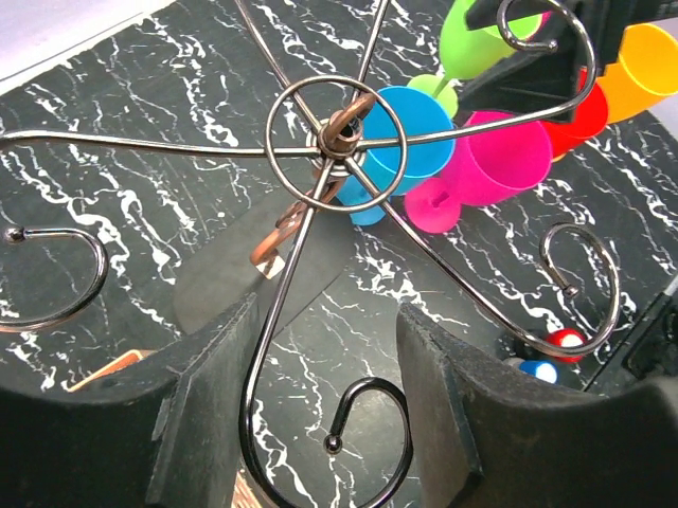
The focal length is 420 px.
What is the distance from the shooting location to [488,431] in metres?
0.062

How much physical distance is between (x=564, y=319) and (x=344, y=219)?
0.307 metres

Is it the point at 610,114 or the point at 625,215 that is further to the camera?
the point at 625,215

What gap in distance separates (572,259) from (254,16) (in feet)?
1.719

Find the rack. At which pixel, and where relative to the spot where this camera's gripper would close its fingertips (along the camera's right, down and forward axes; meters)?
(337, 138), offset (0.004, -0.062, 0.002)

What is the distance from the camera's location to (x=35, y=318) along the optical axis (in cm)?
41.1

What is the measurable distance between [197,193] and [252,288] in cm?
12.6

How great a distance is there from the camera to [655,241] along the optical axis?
577 mm

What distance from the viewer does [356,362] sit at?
46.2 centimetres

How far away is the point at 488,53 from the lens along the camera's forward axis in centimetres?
41.0

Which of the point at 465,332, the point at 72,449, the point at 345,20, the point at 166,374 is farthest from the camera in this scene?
the point at 345,20

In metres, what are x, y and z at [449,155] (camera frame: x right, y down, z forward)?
(0.100, -0.086, 0.350)

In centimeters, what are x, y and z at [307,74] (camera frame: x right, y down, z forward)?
(-3.0, -23.3, 52.9)

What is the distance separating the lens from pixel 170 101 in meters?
0.487

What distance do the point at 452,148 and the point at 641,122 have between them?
468mm

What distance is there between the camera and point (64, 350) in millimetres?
410

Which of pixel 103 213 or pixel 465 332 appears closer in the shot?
pixel 103 213

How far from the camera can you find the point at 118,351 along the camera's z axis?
0.419m
